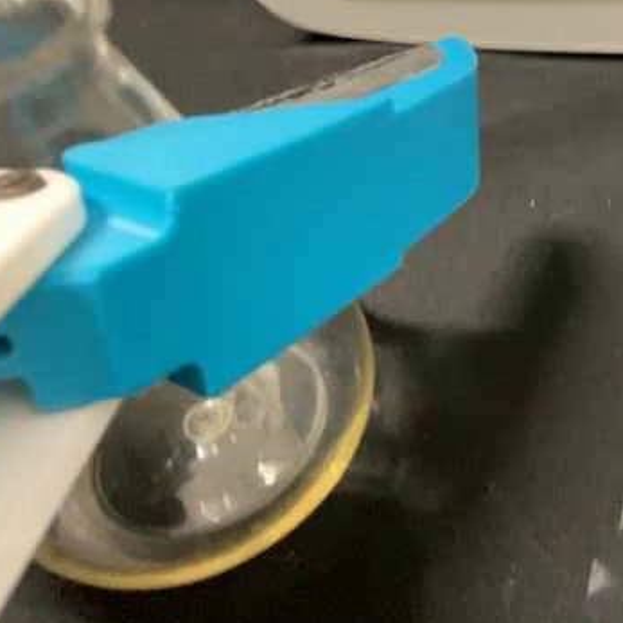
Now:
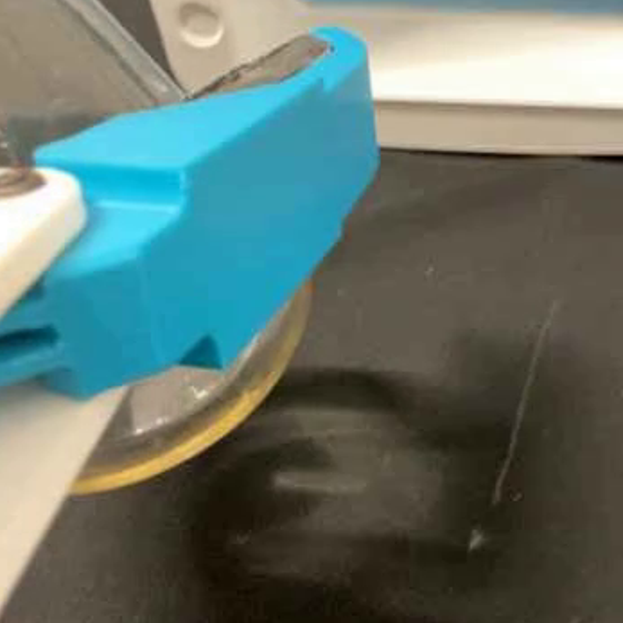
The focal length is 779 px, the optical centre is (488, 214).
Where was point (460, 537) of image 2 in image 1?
[574, 578]
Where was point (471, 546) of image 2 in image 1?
[590, 591]
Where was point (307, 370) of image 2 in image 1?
[377, 330]
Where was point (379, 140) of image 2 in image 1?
[471, 41]
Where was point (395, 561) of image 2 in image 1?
[484, 602]
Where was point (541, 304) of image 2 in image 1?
out of view
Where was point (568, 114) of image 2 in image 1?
out of view
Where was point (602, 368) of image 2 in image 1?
out of view
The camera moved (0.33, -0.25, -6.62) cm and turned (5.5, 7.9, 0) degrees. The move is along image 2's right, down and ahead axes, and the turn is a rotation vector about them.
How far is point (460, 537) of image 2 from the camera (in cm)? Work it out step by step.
In image 1: (574, 578)
Lens distortion: small
Corrected for the turn = (574, 578) rotated by (-5.5, -7.9, 0) degrees = (468, 671)
Parallax in y = 671 - 537 = 134 px
Pixels from centre = 671 - 214 = 457 px
Depth = (focal length · move down - pixels from centre · move ahead) / parallax = (779 · (-0.25) - 457 · (-6.62)) / 134 = (-194.75 - (-3025.34)) / 134 = 2830.59 / 134 = 21.1 cm
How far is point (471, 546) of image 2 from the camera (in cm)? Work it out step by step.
In image 1: (590, 591)
Lens distortion: small
Corrected for the turn = (590, 591) rotated by (-5.5, -7.9, 0) degrees = (484, 684)
Parallax in y = 684 - 546 = 138 px
Pixels from centre = 684 - 214 = 470 px
Depth = (focal length · move down - pixels from centre · move ahead) / parallax = (779 · (-0.25) - 470 · (-6.62)) / 138 = (-194.75 - (-3111.4)) / 138 = 2916.65 / 138 = 21.1 cm
